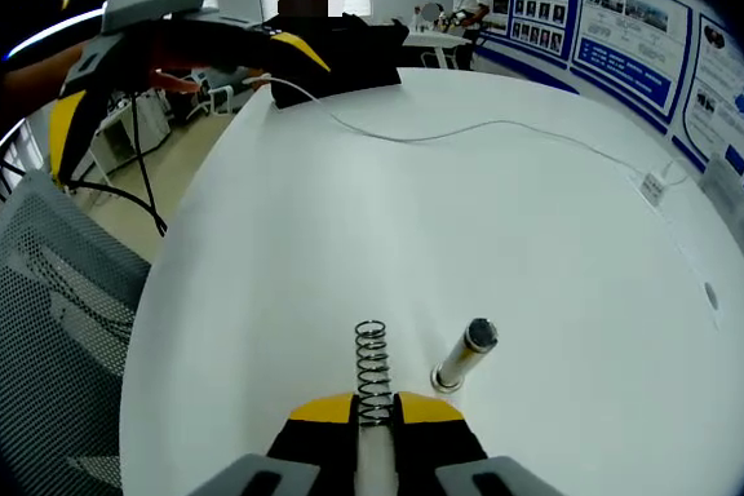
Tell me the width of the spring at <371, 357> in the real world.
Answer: 0.015 meters
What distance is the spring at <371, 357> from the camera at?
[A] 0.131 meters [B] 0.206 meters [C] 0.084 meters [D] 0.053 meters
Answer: A
